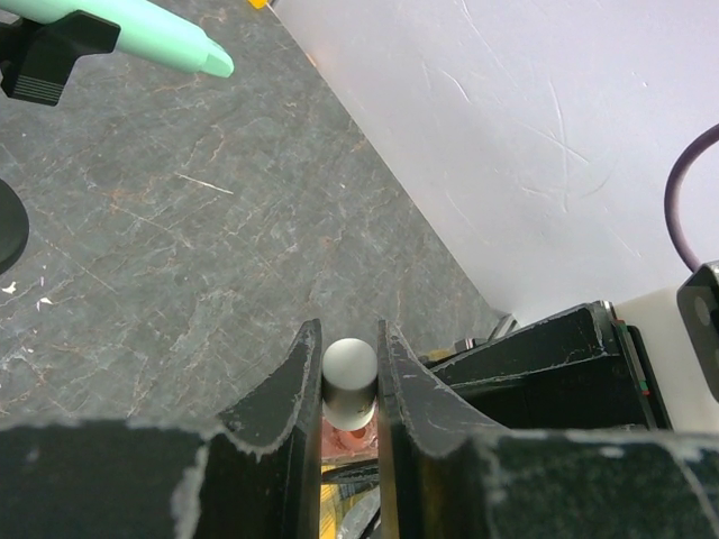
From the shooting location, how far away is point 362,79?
854 millimetres

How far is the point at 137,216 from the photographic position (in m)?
0.471

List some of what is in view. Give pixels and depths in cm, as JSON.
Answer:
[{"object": "white cap", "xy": [348, 376], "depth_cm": 12.2}]

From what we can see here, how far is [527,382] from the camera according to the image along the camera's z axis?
0.201 meters

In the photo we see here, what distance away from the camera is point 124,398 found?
0.384 meters

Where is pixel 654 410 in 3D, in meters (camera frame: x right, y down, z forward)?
(0.109, 0.052, 0.178)

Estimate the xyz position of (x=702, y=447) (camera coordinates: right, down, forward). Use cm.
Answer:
(2.4, 1.2, 3.3)

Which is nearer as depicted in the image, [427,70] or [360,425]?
[360,425]

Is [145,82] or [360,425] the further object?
[145,82]

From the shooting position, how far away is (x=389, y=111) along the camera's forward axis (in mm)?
850

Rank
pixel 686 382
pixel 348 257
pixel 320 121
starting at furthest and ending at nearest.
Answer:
pixel 320 121
pixel 348 257
pixel 686 382

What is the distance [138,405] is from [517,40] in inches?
27.07

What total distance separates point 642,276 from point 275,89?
62.5cm

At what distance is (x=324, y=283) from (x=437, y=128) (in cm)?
37.9

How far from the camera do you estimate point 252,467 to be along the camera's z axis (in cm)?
4.5

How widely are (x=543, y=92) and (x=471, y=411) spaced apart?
74.3 centimetres

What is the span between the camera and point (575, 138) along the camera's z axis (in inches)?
28.20

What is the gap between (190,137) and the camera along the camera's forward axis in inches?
22.38
